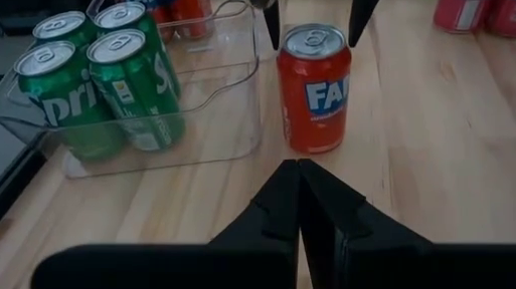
> Direction check: does moving the red soda can @ (314, 59) to the green soda can @ (126, 15) mean going left or right in the image?
A) left B) right
A
> Estimate the width of the red soda can @ (314, 59): is it above 40 millimeters?
A) Yes B) No
A
> Hey, in this wrist-cam shot, is the green soda can @ (126, 15) down or up from the red soda can @ (314, 59)?
A) down B) up
B
